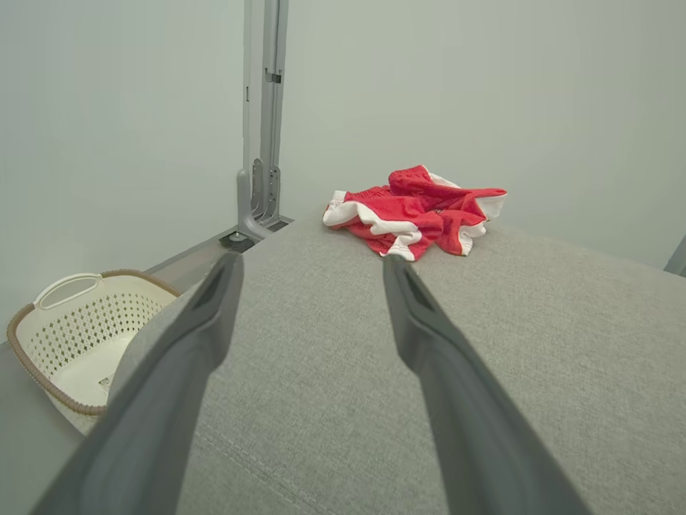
Question: Taking depth into account, what's the distance between the spot at (661, 176) and the spot at (590, 62)? A rough figure will do.
Answer: They're about 23 centimetres apart.

Question: Taking depth into account, what's the distance between the spot at (257, 77) and the spot at (113, 190)? A rough figure will do.
Answer: They're about 43 centimetres apart.

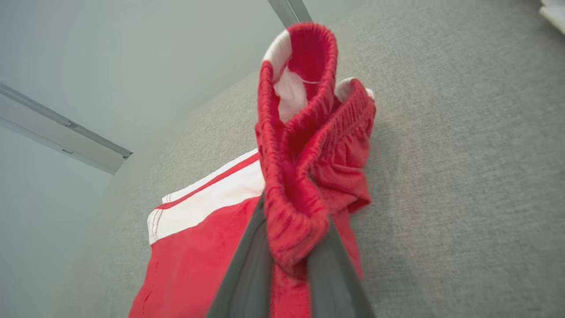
Question: Taking depth into account, what's the distance between the spot at (159, 112) and the spot at (178, 144)? A rough figure will do.
Answer: They're about 48 centimetres apart.

Question: Taking depth into account, what's the distance between the spot at (235, 159) and the spot at (47, 123)? A rough figure will do.
Answer: They're about 101 centimetres apart.

